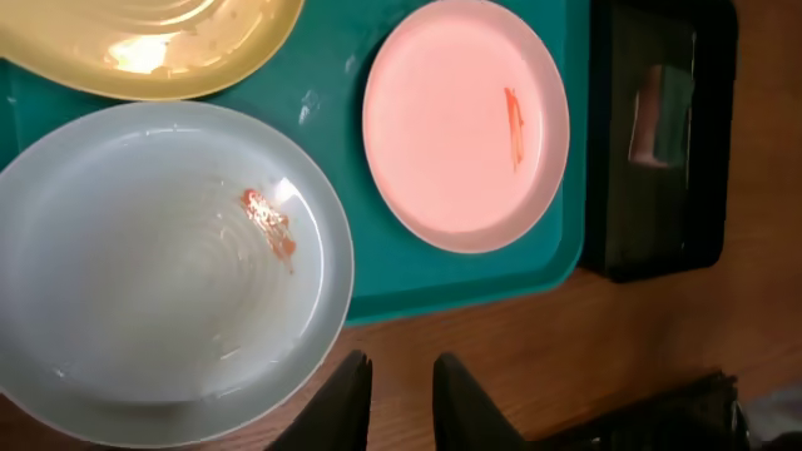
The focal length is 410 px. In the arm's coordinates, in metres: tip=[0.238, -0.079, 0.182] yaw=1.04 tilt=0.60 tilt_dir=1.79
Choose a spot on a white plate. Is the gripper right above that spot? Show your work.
White plate: at (171, 327)
Going straight down, the gripper lands at: (272, 261)
Offset right in the image ≈ -0.057 m
Offset up in the image ≈ -0.035 m
Image right, in the arm's axes = (cos(yaw), sin(yaw)) = (cos(1.04), sin(1.04)) = (0.506, 0.862)
Image up, in the arm's axes = (-sin(yaw), cos(yaw)) = (-0.862, 0.506)
Move = offset right * image right + offset up * image up = -0.057 * (0.506, 0.862) + (-0.035) * (-0.862, 0.506) = (0.001, -0.067) m
Target = tip + move = (0.238, -0.079) + (0.001, -0.067) = (0.239, -0.146) m
Distance to move = sqrt(0.001^2 + (-0.067)^2) = 0.067 m
Lined up (within 0.02 m)? 0.067 >= 0.02, so no
